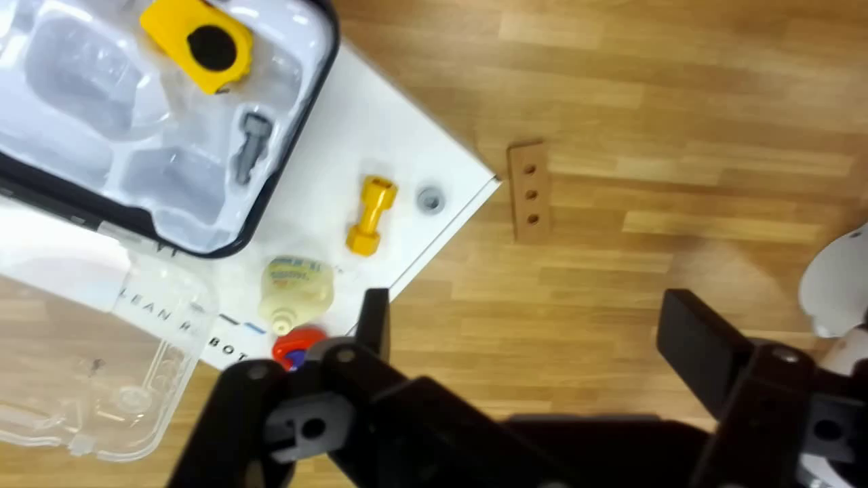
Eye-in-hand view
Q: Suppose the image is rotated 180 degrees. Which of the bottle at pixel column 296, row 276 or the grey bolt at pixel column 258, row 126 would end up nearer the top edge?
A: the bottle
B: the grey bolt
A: A
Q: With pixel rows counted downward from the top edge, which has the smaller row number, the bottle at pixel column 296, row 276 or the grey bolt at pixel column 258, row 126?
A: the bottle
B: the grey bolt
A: B
